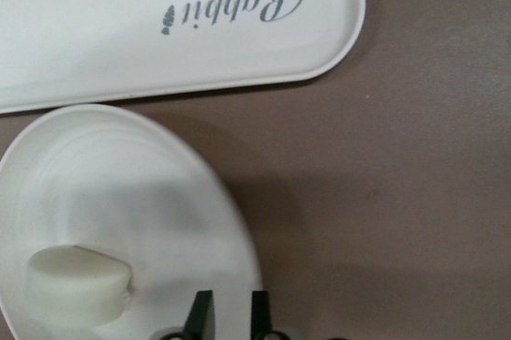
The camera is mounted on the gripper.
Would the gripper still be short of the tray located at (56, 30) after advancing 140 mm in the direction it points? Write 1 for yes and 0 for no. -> 0
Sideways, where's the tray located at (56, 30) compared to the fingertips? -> 119 mm to the left or so.
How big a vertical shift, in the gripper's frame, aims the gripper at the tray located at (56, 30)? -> About 148 mm up.
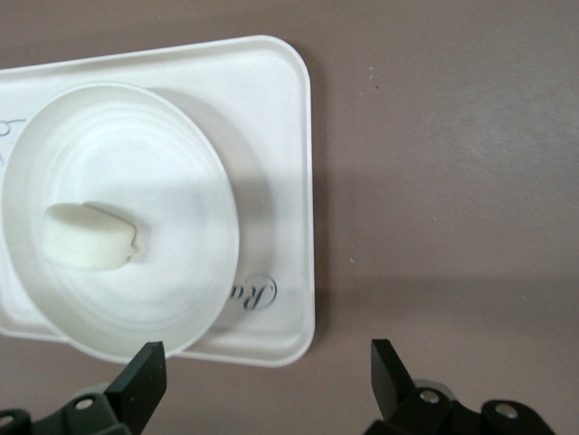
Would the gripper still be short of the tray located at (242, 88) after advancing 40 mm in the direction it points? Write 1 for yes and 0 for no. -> 1
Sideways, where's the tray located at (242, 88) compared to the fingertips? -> 22 mm to the left or so.
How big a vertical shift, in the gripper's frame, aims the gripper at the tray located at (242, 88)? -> About 138 mm up.
